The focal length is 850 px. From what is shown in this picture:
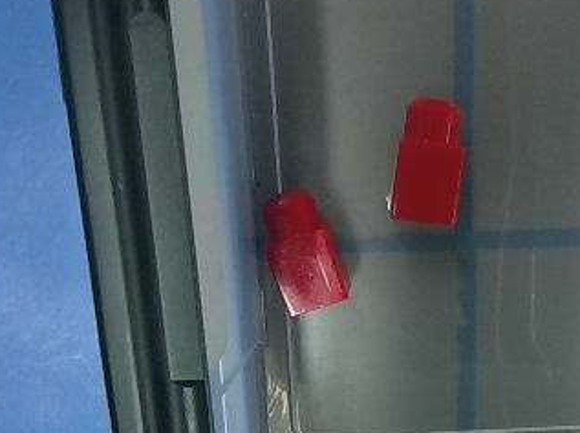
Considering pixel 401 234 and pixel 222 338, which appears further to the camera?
pixel 401 234

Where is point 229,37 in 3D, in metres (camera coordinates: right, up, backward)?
(-0.028, 0.083, -0.411)

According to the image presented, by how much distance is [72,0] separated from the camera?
10.02 inches

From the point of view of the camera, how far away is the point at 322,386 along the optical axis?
0.444 m

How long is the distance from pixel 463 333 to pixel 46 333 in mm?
218

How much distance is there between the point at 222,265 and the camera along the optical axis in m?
0.366

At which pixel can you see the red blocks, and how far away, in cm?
[427, 163], 38.7 cm

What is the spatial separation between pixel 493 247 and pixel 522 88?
3.15 inches

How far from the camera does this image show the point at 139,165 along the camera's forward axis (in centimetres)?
26.5

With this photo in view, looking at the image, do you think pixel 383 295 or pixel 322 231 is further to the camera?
pixel 383 295

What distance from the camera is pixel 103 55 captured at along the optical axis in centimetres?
25.7

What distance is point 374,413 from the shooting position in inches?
17.49

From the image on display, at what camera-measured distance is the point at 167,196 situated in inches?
10.53

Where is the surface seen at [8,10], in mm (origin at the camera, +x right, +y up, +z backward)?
(-133, 98, -429)

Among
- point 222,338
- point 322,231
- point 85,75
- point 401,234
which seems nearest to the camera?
point 85,75

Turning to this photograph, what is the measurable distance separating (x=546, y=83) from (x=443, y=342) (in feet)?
0.462

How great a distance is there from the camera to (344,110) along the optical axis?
1.390ft

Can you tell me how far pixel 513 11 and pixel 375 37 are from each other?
6.7 cm
